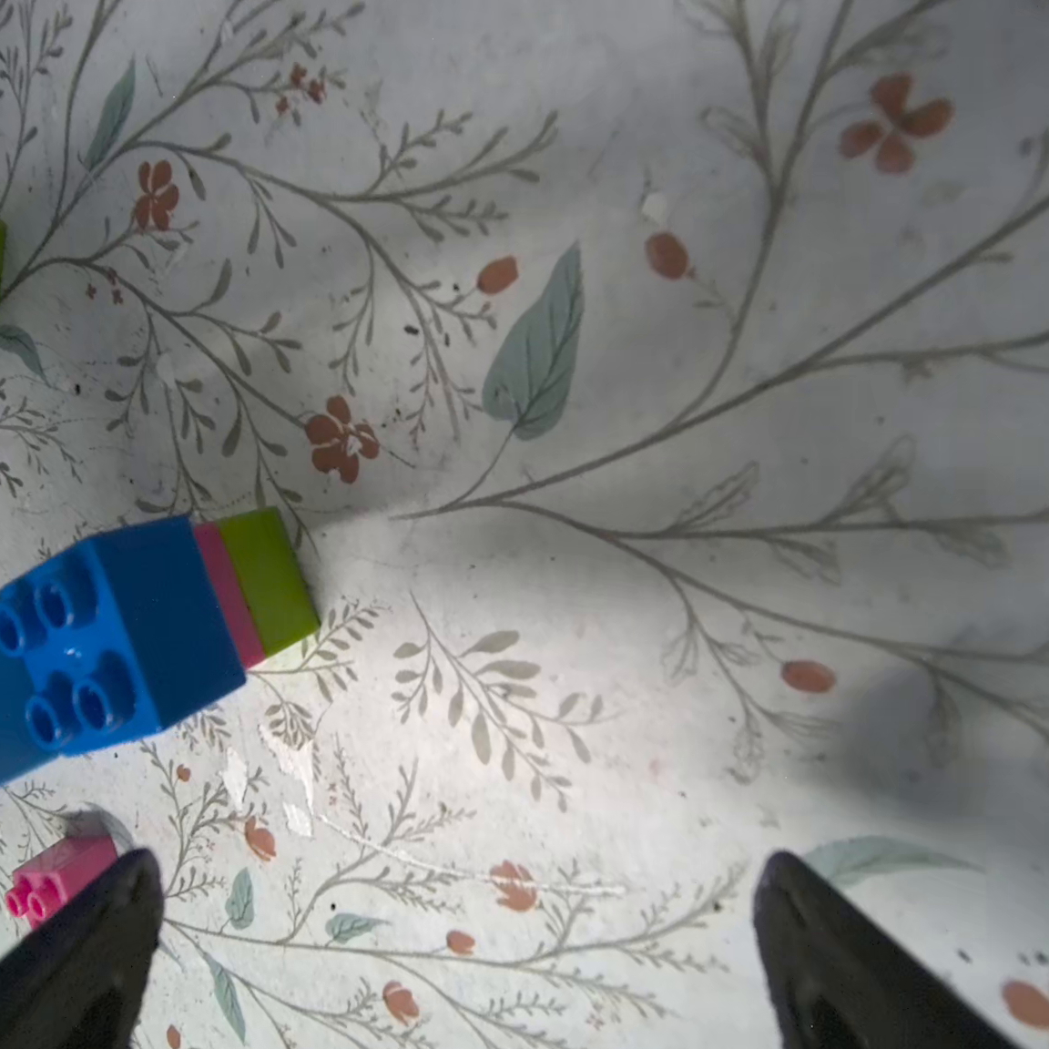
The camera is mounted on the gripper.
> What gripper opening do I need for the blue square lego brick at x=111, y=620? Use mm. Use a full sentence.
A grasp on the blue square lego brick at x=111, y=620 requires a jaw opening of about 35 millimetres.
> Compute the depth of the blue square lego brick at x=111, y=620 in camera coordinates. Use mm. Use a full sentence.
The depth at the blue square lego brick at x=111, y=620 is 98 millimetres.
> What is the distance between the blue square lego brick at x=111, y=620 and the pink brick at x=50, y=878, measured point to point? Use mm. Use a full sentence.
As the crow flies, the blue square lego brick at x=111, y=620 to the pink brick at x=50, y=878 is 167 millimetres.
